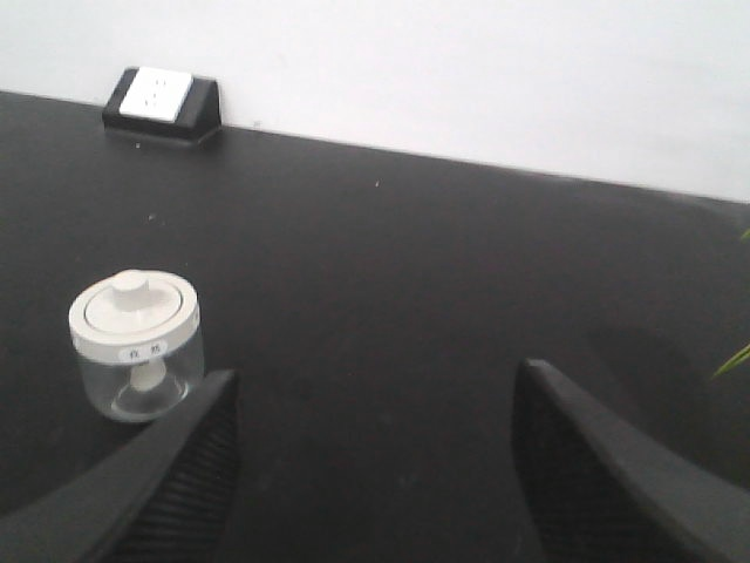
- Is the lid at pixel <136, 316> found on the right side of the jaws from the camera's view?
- no
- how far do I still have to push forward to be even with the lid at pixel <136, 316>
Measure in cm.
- 24.8cm or so.
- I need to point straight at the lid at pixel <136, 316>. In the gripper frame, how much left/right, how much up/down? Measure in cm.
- It's 15.5cm to the left and 10.0cm down in the gripper's frame.
